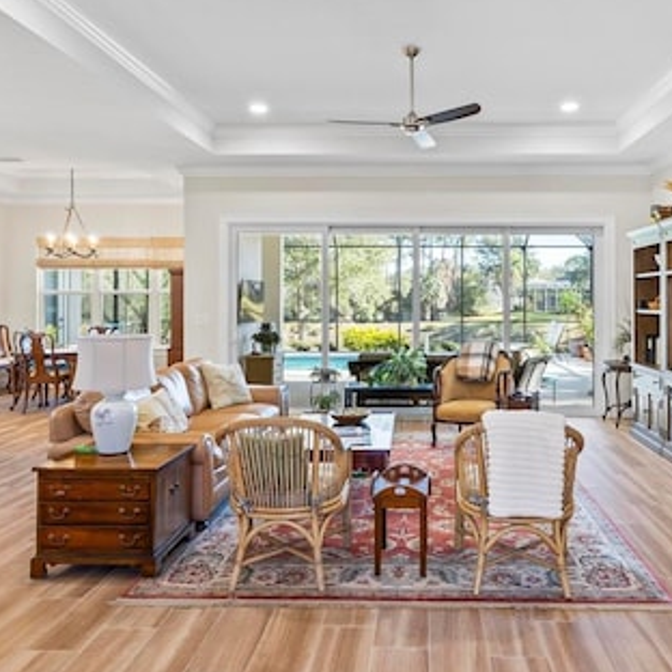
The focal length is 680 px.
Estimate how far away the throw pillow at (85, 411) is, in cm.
433.8
